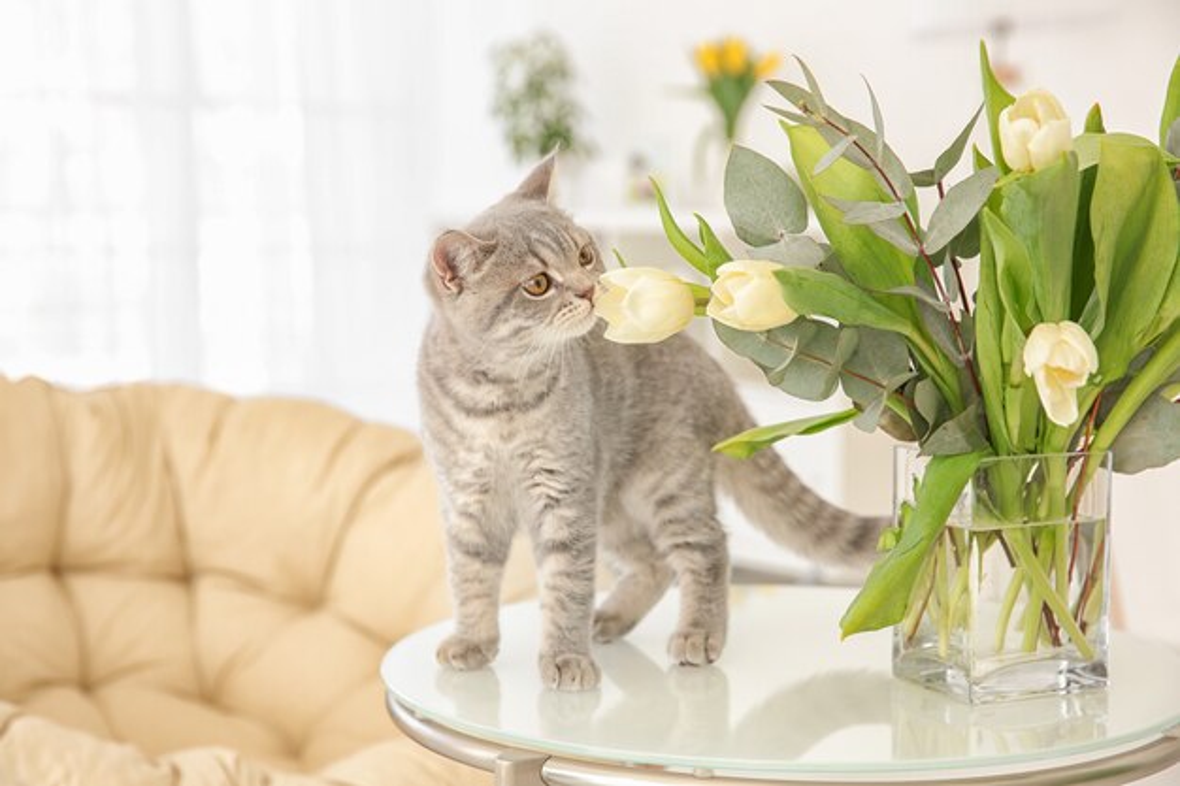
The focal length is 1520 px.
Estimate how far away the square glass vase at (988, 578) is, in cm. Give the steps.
Endpoints: (1006, 455), (1004, 699)
True size ≈ 19.0 cm
Apparent size = sqrt((1006 - 1004)^2 + (699 - 455)^2) = 244 px
Depth = focal length * true size / apparent size = 1520 * 19.0 / 244 = 118.4 cm
